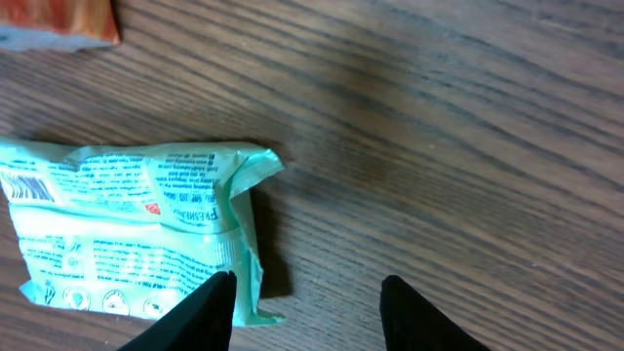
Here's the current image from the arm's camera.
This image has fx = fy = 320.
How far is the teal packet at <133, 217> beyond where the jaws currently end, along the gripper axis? roughly 1.1 in
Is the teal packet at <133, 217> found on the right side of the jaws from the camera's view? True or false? false
